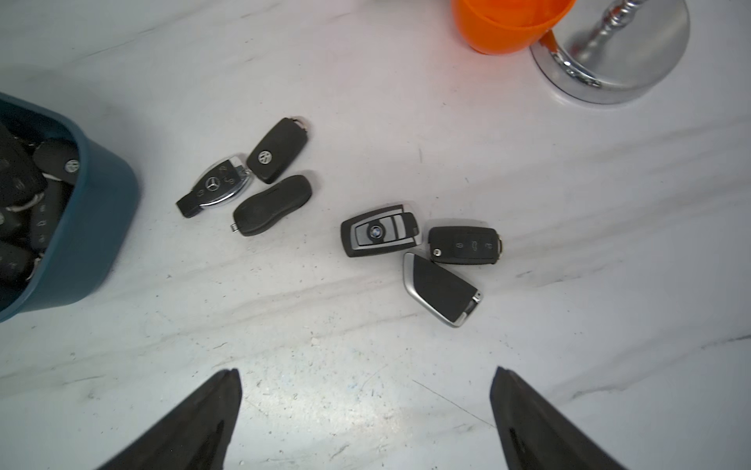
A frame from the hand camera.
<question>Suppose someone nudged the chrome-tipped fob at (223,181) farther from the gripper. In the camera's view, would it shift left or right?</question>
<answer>left</answer>
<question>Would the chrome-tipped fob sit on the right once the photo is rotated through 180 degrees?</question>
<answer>yes</answer>
